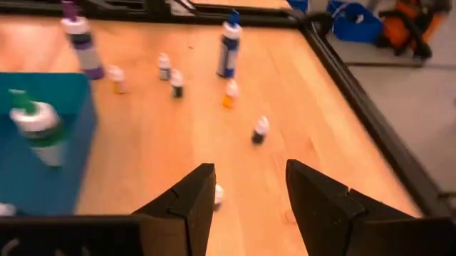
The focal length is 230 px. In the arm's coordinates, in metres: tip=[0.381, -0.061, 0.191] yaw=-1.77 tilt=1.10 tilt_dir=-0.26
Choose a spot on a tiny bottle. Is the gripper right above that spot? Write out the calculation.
Tiny bottle: pixel (231, 92)
Where the gripper would land: below the picture
Error right in the picture: about 0.011 m
Error up in the picture: about 0.235 m
Picture right, in the arm's axes = (cos(yaw), sin(yaw)) = (cos(-1.77), sin(-1.77)) = (-0.198, -0.980)
Picture up, in the arm's axes = (-sin(yaw), cos(yaw)) = (0.980, -0.198)
Move = error right * picture right + error up * picture up = 0.011 * (-0.198, -0.980) + 0.235 * (0.980, -0.198) = (0.228, -0.057) m
Goal = tip + move = (0.381, -0.061) + (0.228, -0.057) = (0.609, -0.118) m
Length of the move = sqrt(0.228^2 + (-0.057)^2) = 0.235 m
Lined up (within 0.02 m)? 0.235 >= 0.02, so no
